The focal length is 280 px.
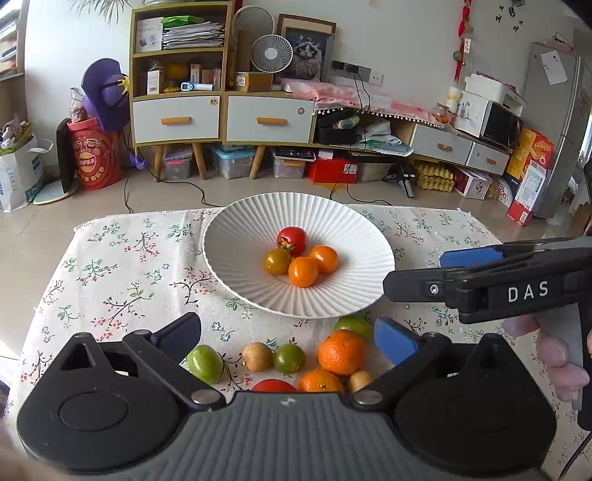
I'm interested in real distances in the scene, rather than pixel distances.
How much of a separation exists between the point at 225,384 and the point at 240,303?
85mm

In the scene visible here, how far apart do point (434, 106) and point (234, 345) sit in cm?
174.1

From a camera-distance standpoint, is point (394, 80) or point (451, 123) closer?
point (394, 80)

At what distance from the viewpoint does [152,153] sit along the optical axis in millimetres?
1047

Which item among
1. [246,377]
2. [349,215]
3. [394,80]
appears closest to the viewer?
[246,377]

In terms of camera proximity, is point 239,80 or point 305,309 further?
point 239,80

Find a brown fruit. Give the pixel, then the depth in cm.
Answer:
[258, 356], 20.8 cm

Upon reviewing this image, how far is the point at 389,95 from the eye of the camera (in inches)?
50.47

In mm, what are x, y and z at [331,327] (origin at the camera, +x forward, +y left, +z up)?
(261, -43, -72)

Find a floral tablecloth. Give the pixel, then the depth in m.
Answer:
[122, 266], 0.286 m

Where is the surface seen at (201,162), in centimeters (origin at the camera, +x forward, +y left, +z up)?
(110.8, 37.3, 39.4)

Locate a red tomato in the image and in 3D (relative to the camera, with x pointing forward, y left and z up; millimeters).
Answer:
(294, 239), at (309, -8, 15)

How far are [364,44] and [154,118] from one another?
108.1cm

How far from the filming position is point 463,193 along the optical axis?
146.7 centimetres

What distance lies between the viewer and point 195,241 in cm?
33.4

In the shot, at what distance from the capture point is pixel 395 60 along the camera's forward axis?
114.8 centimetres

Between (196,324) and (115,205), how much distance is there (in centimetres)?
106.7

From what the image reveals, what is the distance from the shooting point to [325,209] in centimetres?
36.2

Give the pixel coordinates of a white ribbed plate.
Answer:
(237, 222)

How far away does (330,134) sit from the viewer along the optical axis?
3.640 feet

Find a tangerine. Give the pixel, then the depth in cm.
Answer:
(341, 352), 20.3 cm

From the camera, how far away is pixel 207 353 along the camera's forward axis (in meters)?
0.200
